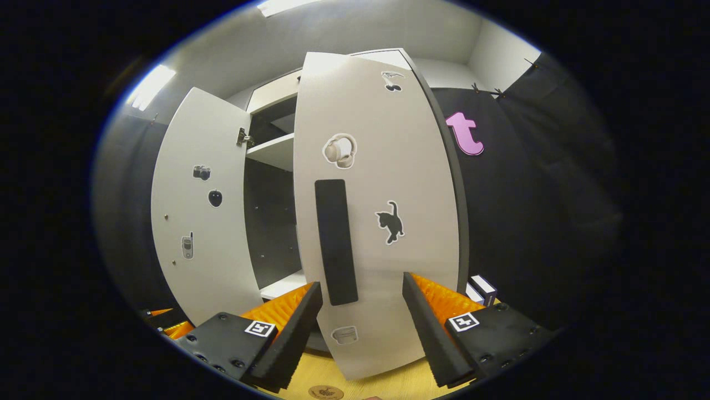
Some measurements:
Which sits further from the lens, the surface at 243,249 or the surface at 373,109? Use a full sentence.

Between the surface at 373,109 and the surface at 243,249, the greater distance from the camera belongs to the surface at 243,249.

How far off is the surface at 207,215 from whoever took this picture in m? Use a full sentence.

In this image, the depth of the surface at 207,215 is roughly 0.287m.

From the camera's viewpoint, is the surface at 206,175 closer in than the surface at 474,299?

Yep

Quick check: how far is the surface at 243,249 from the surface at 217,188 in m? Use a full sentence.

The real-world distance between the surface at 243,249 and the surface at 217,188 is approximately 0.191m.

Please determine how far apart the surface at 474,299 and the surface at 295,325 are. [m] Use a full sentence.

Measured point to point, the surface at 474,299 and the surface at 295,325 are 0.550m apart.

what's the real distance the surface at 373,109 to the surface at 206,175
[m] Use a full sentence.

In the real scene, the surface at 373,109 and the surface at 206,175 are separated by 0.379m, point to point.

is the surface at 295,325 behind the surface at 217,188 depth-wise

Nope

